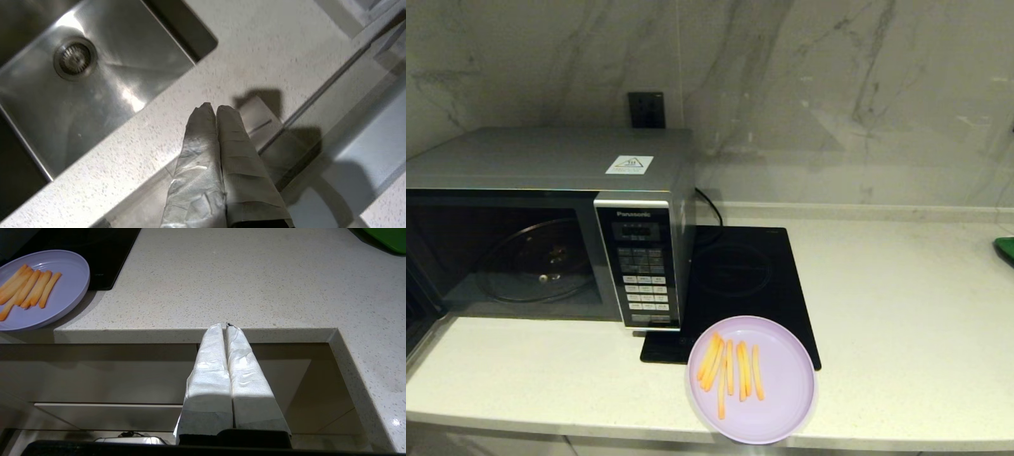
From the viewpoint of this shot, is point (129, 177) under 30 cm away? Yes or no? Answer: no
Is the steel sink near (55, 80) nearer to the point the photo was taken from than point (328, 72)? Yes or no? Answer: no
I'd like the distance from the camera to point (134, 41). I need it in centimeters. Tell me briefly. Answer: About 70.2 cm.
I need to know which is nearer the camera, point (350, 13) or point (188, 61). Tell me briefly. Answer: Point (350, 13) is closer.
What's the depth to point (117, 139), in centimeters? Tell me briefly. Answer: 44.3 cm from the camera.
